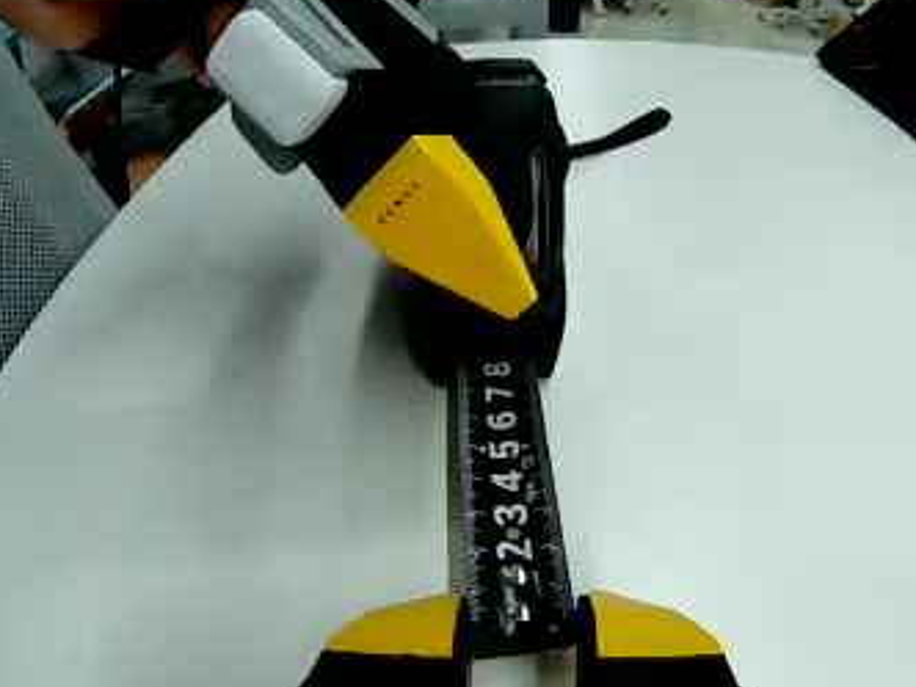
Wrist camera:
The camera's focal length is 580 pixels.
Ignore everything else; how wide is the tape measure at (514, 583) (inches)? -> 0.9 inches wide.
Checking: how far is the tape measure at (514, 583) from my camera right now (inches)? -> Approximately 4.4 inches.
